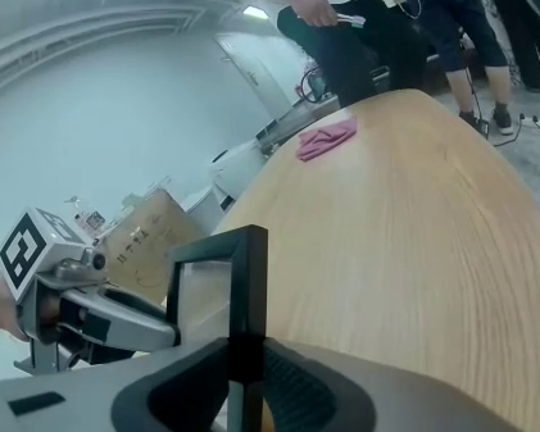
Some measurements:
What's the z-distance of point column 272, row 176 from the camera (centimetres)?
Its depth is about 50.2 cm.
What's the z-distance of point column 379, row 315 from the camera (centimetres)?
Its depth is about 11.5 cm.
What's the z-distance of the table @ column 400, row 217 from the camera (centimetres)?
Its depth is about 17.2 cm.
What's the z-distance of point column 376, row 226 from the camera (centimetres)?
Its depth is about 18.2 cm.
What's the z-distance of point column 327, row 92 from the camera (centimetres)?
Its depth is about 263.9 cm.
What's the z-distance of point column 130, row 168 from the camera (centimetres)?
Its depth is about 144.7 cm.
